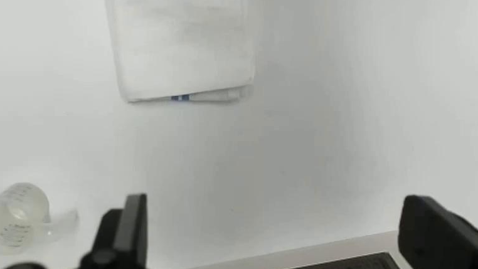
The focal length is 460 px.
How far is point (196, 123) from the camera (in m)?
0.636
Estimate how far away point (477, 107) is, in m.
0.602
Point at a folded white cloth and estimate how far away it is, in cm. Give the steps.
Position in the image: (184, 39)
Edge pixels: (113, 49), (254, 36)
Apparent span = √((254 - 113)² + (49 - 36)²) = 142 px
True span ≈ 18.1 cm
Distance = focal length × true span / apparent span = 460 × 18.1 / 142 = 58.6 cm
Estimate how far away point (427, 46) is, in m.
0.580
